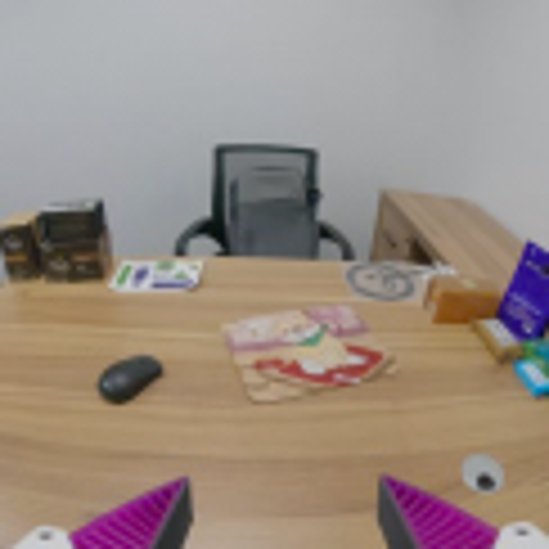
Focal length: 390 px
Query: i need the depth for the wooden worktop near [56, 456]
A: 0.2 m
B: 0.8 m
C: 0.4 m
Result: C
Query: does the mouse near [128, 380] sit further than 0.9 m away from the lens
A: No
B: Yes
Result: A
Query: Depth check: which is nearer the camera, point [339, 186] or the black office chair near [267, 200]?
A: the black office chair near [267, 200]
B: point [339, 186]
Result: A
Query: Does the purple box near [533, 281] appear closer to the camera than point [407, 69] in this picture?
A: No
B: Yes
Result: B
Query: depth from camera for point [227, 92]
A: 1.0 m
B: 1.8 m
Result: B
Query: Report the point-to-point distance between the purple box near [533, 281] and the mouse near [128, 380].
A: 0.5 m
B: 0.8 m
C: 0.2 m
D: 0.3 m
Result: B
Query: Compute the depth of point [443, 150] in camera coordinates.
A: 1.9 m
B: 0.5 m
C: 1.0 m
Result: A
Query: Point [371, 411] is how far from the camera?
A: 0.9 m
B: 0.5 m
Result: B
